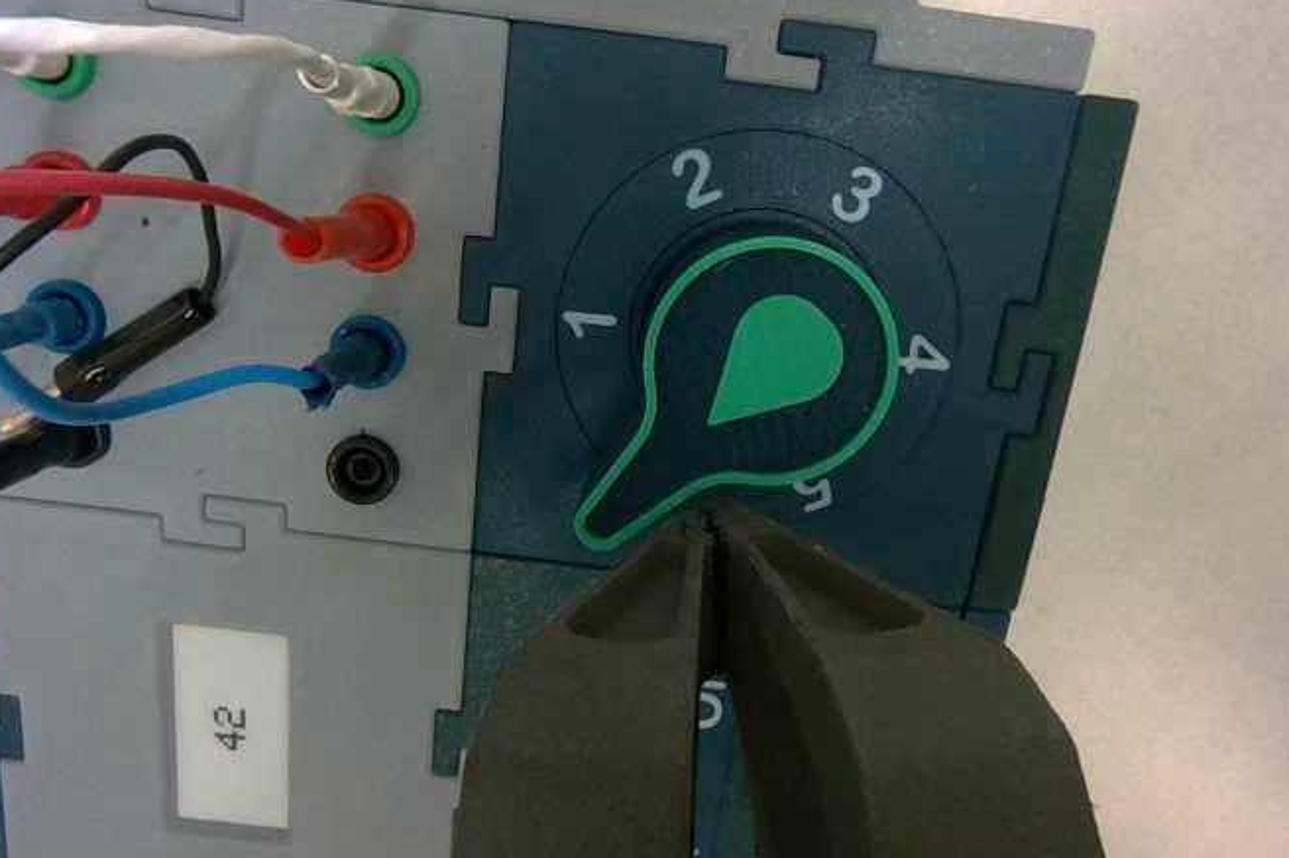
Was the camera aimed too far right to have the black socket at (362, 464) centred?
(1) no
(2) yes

2

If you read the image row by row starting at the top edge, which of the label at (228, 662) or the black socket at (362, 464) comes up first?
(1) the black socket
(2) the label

1

